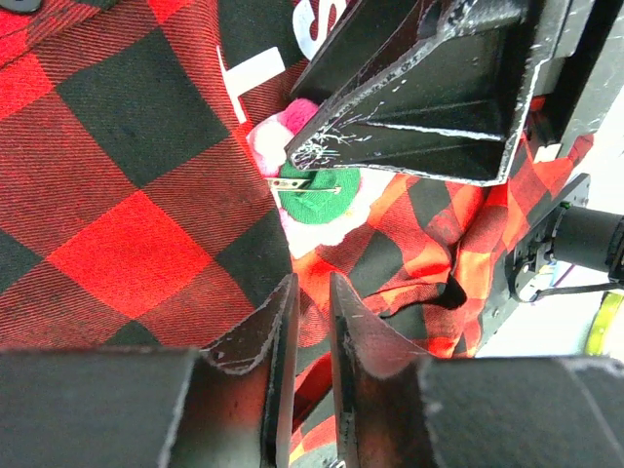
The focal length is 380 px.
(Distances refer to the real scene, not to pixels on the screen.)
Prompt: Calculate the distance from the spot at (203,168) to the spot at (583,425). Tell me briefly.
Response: Straight line: 13.5 centimeters.

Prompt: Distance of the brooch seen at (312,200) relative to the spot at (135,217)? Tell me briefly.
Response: Around 7.9 centimeters.

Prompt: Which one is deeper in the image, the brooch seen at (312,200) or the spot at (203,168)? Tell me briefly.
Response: The brooch seen at (312,200).

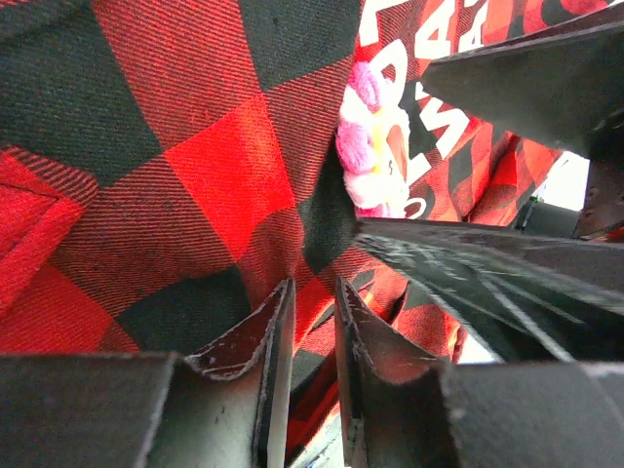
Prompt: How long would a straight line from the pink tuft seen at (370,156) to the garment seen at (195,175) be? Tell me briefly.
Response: Around 5.8 centimeters, point to point.

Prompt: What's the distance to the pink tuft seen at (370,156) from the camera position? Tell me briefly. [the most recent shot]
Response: That's 12.8 centimeters.

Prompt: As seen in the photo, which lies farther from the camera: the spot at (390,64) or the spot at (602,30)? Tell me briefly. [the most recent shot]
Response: My answer is the spot at (390,64).

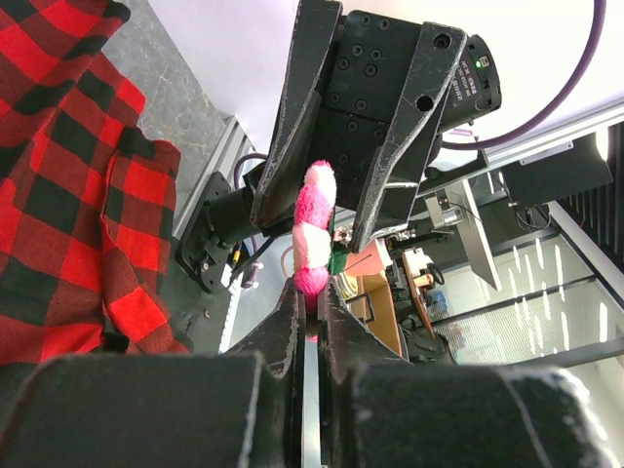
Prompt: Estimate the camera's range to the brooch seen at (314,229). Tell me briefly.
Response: About 12.5 centimeters from the camera.

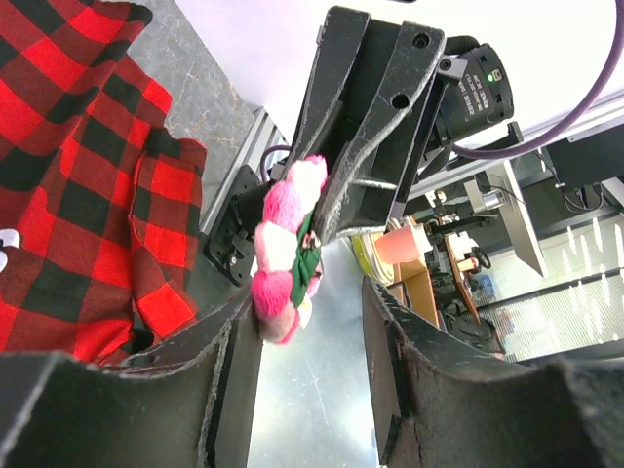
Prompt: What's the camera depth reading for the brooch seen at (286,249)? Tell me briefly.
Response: Looks like 11.8 centimeters.

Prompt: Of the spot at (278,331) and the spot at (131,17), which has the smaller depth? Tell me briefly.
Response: Pretty sure it's the spot at (278,331).

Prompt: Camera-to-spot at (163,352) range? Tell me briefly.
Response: Roughly 7.8 centimeters.

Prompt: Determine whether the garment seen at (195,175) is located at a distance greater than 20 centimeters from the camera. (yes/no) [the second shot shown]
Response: No

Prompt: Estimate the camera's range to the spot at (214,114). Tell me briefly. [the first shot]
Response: Maybe 13.7 centimeters.

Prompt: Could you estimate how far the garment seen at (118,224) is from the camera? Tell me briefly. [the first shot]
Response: 13.4 centimeters.

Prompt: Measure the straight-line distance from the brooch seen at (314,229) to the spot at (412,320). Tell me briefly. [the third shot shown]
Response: Close to 425.8 centimeters.

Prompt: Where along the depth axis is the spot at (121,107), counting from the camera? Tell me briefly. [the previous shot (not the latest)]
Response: Close to 41.3 centimeters.

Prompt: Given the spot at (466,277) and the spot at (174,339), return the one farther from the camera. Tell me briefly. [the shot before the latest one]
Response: The spot at (466,277) sits farther back.

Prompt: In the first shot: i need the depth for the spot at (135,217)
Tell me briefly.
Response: 13.6 centimeters, roughly.

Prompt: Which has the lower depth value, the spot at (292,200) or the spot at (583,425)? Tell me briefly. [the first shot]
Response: Closer: the spot at (583,425)

